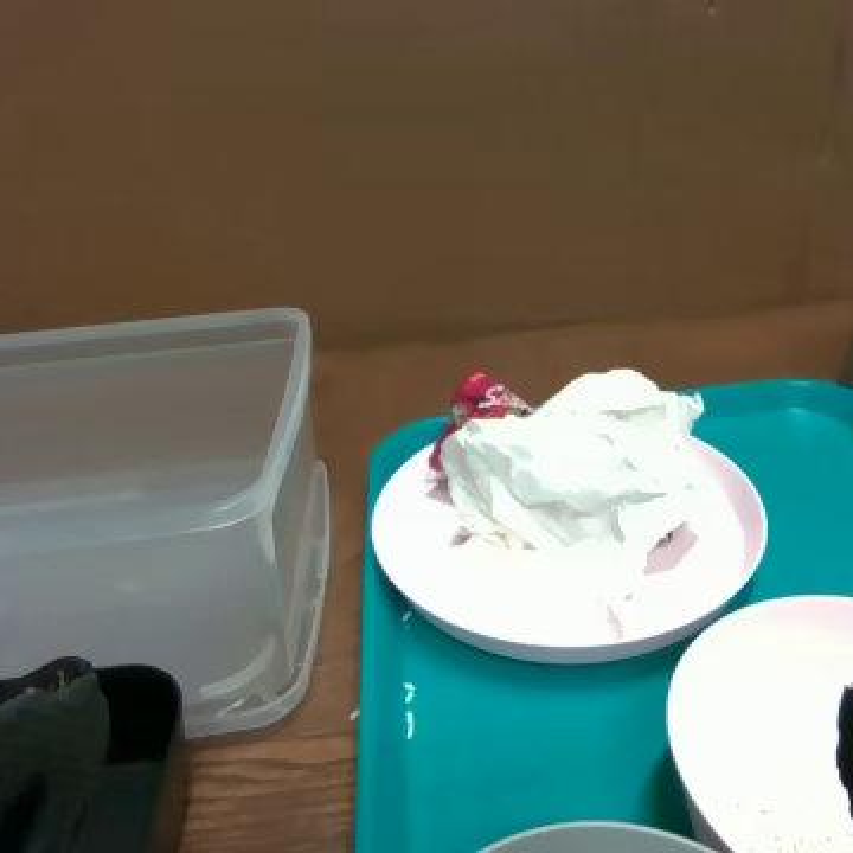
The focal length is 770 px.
* **tool tip to the teal tray near (418, 740):** 8 inches
